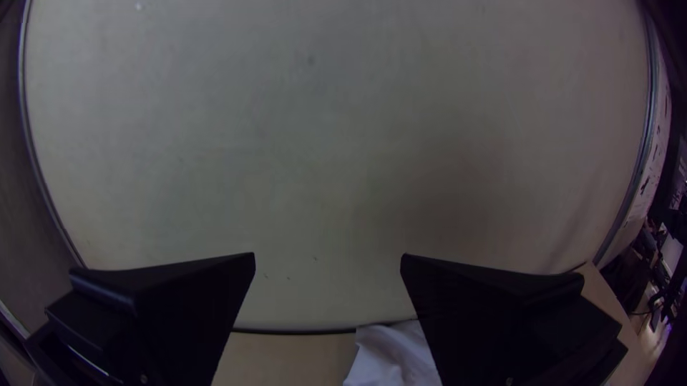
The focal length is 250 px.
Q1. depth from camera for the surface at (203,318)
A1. 6.1 cm

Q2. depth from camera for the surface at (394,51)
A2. 19.6 cm

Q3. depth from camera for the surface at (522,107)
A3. 22.8 cm

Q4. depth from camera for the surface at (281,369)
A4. 32.4 cm

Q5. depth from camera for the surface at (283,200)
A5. 26.0 cm

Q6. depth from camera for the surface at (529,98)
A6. 22.1 cm

